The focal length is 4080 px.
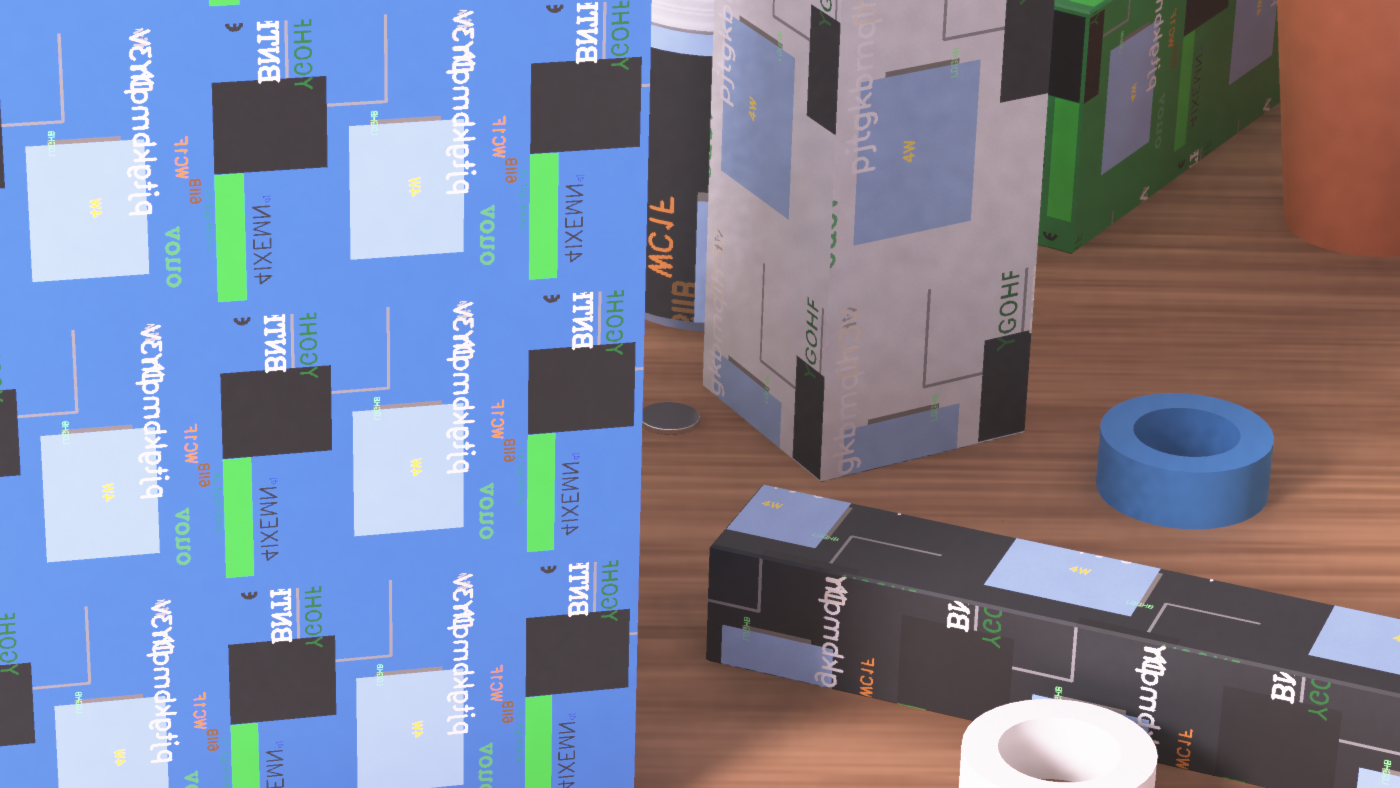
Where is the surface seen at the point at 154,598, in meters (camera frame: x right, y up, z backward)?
(-0.133, -0.050, -0.995)

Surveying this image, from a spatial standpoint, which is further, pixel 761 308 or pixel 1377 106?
pixel 1377 106

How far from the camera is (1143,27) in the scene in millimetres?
1375

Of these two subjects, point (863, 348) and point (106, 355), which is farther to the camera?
point (863, 348)

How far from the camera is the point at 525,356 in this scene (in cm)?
98.8

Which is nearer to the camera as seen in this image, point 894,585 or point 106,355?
point 106,355

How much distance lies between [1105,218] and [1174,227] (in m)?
0.026

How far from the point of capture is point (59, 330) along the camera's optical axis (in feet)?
3.142

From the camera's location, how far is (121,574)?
990mm

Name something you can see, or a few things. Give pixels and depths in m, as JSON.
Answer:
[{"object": "coin", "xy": [670, 418], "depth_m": 1.254}]

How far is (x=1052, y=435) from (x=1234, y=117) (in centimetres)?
25.1

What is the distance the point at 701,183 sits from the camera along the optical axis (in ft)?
4.215

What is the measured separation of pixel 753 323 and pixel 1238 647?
22.9cm

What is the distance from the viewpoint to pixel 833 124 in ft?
3.845

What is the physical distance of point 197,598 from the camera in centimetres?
99.8

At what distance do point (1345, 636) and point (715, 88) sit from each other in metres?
0.276

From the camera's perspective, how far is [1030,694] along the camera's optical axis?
1.092 meters

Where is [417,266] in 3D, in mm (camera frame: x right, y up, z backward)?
(-67, 30, -971)
